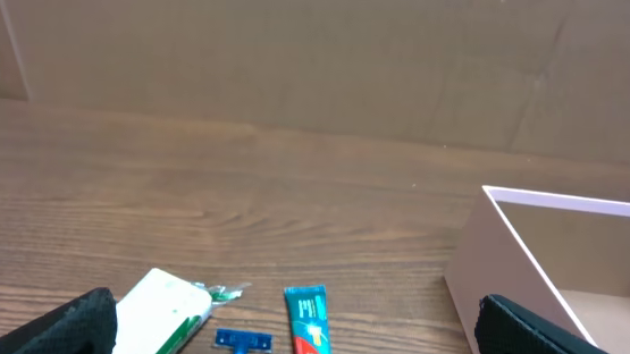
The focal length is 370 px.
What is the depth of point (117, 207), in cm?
39.1
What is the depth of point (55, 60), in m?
0.560
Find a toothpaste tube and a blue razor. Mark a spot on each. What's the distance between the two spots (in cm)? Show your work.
Toothpaste tube: pixel (304, 298), depth ≈ 29.9 cm
Blue razor: pixel (244, 340), depth ≈ 26.1 cm
Difference in the image plane ≈ 4.7 cm
Depth difference = 29.9 - 26.1 = 3.8 cm
Straight-line distance = √(difference in the image plane² + depth difference²) = √(4.7² + 3.8²) = 6.0 cm
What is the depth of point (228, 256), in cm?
34.5
